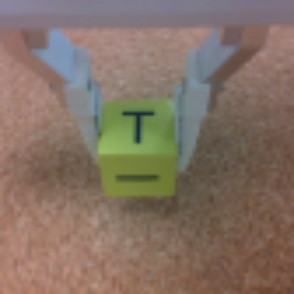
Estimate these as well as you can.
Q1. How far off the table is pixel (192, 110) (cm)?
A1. 7.7

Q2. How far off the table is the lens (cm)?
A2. 18.6

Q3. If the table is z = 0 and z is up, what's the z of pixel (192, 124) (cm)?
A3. 6.7

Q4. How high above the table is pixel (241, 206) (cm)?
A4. 0.0

